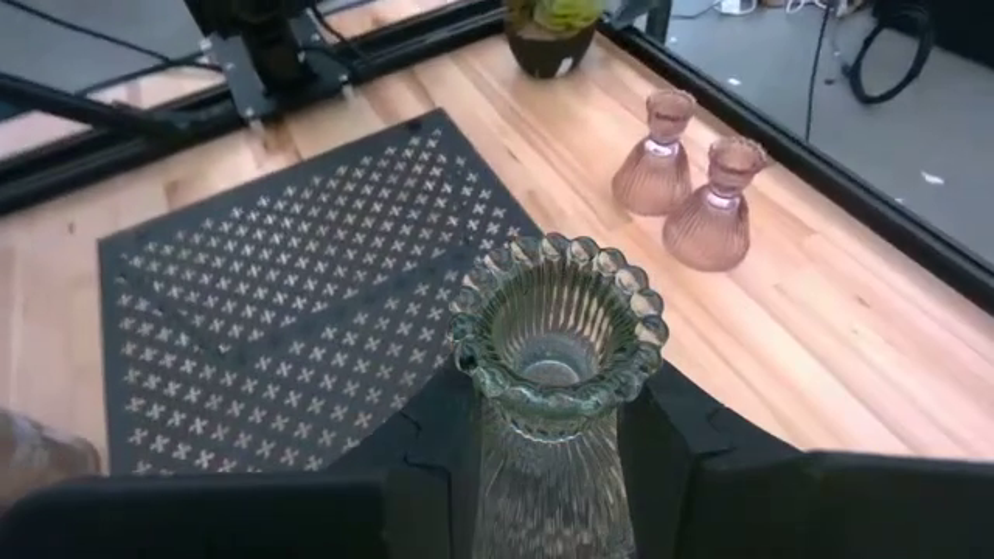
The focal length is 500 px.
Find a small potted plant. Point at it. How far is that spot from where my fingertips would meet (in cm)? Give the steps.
Where the fingertips would meet: at (541, 368), depth ≈ 10.9 cm
Small potted plant: at (544, 39), depth ≈ 52.5 cm
Forward = object depth − fingertip depth = 52.5 − 10.9 = 41.6 cm
Right of the fingertips ≈ 4.3 cm
Down from the fingertips ≈ -27.3 cm
Distance = √(forward² + right² + down²) = √(41.6² + 4.3² + (-27.3)²) = 49.9 cm
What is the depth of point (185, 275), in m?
0.264
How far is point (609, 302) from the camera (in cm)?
9.7
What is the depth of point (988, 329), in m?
0.357
